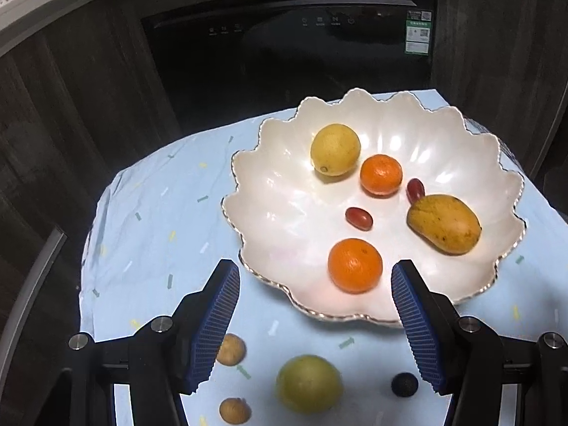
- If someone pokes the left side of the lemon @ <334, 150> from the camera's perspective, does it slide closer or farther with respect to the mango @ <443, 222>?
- closer
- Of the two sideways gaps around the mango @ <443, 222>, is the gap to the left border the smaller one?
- no
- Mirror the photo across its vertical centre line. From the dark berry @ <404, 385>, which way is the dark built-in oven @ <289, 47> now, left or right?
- right
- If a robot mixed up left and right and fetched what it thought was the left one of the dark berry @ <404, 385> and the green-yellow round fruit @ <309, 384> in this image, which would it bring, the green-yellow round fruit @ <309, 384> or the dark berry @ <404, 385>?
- the dark berry
